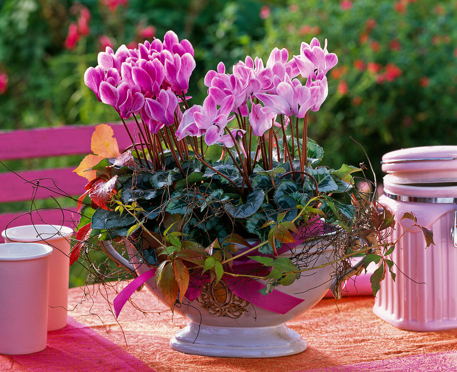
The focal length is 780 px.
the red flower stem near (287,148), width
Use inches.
about 0.2in
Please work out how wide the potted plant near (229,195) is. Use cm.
about 46.3cm
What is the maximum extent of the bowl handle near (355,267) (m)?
about 0.109m
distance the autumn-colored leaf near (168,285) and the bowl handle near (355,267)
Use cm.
about 29.8cm
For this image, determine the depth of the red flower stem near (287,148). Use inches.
about 43.2in
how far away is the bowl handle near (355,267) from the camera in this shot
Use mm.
about 1150mm
